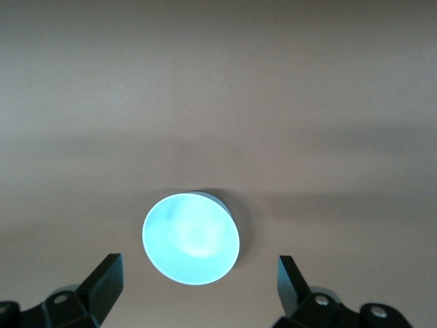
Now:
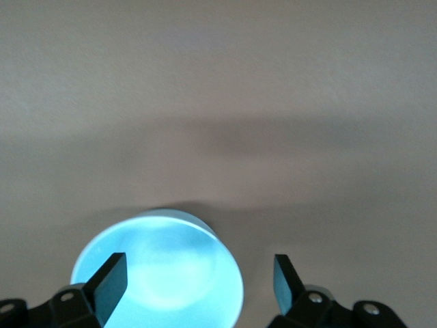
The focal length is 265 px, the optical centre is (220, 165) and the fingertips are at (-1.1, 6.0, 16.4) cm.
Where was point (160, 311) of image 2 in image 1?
[191, 256]
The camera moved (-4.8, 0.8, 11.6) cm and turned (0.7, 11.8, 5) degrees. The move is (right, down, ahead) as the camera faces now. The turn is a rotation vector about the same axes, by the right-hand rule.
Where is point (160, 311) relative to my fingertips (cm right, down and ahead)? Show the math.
Same point in image 1: (191, 256)
Lens distortion: small
Corrected for the turn = (191, 256) rotated by (-0.7, -11.8, -5) degrees = (142, 268)
Shift in y = 268 - 311 = -43 px
Pixels from centre = 268 - 165 = 103 px
Depth = (focal length * move down - pixels from centre * move ahead) / shift = (265 * 0.8 - 103 * 11.6) / (-43) = (212 - 1194.8) / (-43) = -982.8 / (-43) = 22.9 cm
Right of the camera: about -5.1 cm
Down from the camera: about 12.8 cm
Offset = (right, down, depth) - fingertips = (-5.1, 12.8, 22.9) - (-1.1, 6.0, 16.4) = (-4.0, 6.8, 6.5) cm
Between the fingers? no
